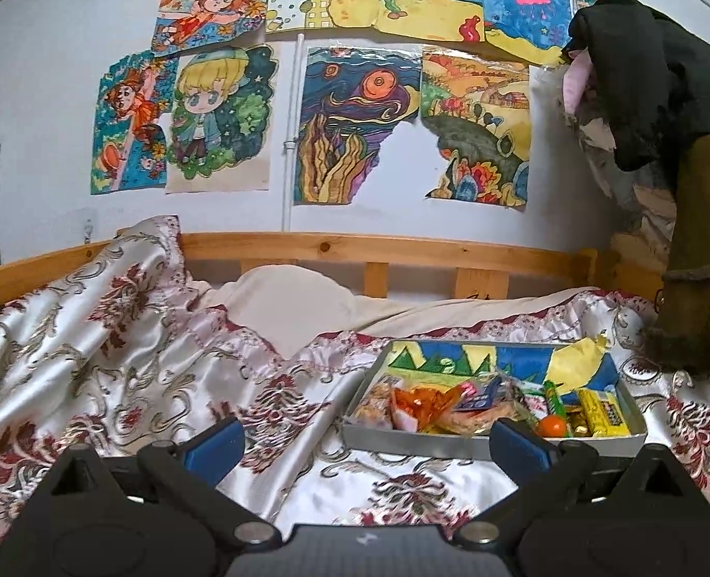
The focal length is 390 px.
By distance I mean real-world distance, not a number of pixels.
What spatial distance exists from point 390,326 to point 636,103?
0.56m

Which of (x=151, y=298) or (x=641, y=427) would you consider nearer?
(x=641, y=427)

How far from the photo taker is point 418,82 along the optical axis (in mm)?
763

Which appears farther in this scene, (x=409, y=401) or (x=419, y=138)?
(x=419, y=138)

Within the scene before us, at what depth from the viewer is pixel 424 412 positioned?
1.374ft

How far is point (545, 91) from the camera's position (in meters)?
0.75

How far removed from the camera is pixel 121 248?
56.4 cm

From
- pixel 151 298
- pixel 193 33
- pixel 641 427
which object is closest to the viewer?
pixel 641 427

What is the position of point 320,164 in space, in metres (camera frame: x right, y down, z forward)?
(-0.076, -0.271, 0.804)

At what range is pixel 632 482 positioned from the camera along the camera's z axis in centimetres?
6.0

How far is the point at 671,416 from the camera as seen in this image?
0.34m

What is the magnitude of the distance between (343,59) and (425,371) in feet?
2.24

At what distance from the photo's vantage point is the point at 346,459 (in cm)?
39.1

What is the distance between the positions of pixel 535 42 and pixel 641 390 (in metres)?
0.81

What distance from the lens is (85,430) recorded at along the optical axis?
0.28 m

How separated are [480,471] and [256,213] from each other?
2.261 feet

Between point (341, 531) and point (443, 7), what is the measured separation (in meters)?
0.99

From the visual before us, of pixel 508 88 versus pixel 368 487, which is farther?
pixel 508 88

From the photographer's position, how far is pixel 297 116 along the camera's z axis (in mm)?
783

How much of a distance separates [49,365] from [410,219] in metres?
0.72

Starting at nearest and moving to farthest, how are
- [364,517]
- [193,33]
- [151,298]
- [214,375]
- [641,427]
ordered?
[364,517]
[641,427]
[214,375]
[151,298]
[193,33]

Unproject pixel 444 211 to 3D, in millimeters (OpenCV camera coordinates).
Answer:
(196, -172, 819)

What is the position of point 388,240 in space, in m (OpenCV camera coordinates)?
(0.067, -0.098, 0.772)
